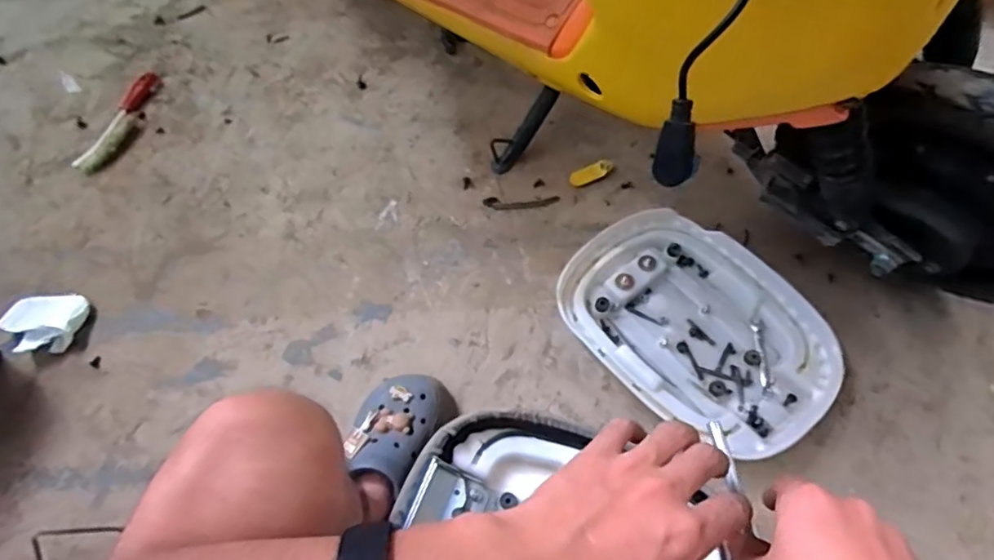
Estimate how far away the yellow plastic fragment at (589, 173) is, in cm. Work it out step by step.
Edges: (569, 183), (613, 164)
Physical size ~ 7.8 cm
Size in pixels = sqrt((613 - 569)**2 + (183 - 164)**2) = 48 px
Focal length ~ 590 px
Distance = focal length * physical size / size in pixels = 590 * 7.8 / 48 = 95.9 cm
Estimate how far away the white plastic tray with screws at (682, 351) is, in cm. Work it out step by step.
Edges: (598, 233), (807, 432)
Physical size ~ 39.4 cm
Size in pixels = sqrt((807 - 598)**2 + (432 - 233)**2) = 289 px
Distance = focal length * physical size / size in pixels = 590 * 39.4 / 289 = 80.4 cm
